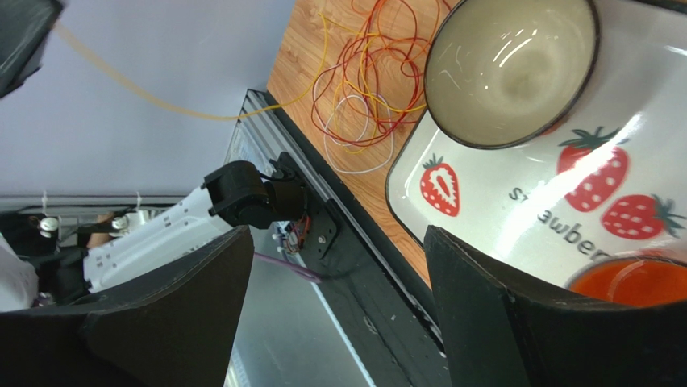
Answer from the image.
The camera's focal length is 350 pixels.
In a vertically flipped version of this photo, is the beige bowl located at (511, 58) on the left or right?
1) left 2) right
2) right
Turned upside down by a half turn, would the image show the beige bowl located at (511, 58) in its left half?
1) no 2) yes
2) yes
